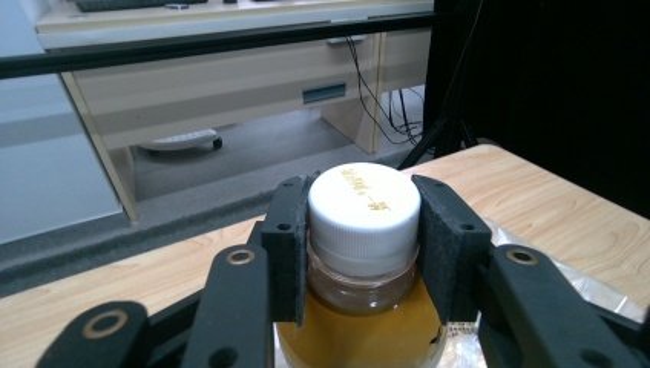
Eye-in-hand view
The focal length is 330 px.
<question>Tell which is farther away: the bottle near (364, 253) or the table near (552, 207).</question>
<answer>Between the table near (552, 207) and the bottle near (364, 253), the one that lies farther from the camera is the table.</answer>
<question>Tell which is farther away: the spot at (229, 180) or the spot at (5, 193).</question>
<answer>Between the spot at (5, 193) and the spot at (229, 180), the one that lies farther from the camera is the spot at (229, 180).</answer>
<question>Tell which is farther away: the cap near (365, 206) or the bag near (589, 282).</question>
<answer>Between the bag near (589, 282) and the cap near (365, 206), the one that lies farther from the camera is the bag.</answer>
<question>Tell which is farther away: the spot at (302, 201) or the spot at (57, 262).</question>
<answer>Between the spot at (57, 262) and the spot at (302, 201), the one that lies farther from the camera is the spot at (57, 262).</answer>
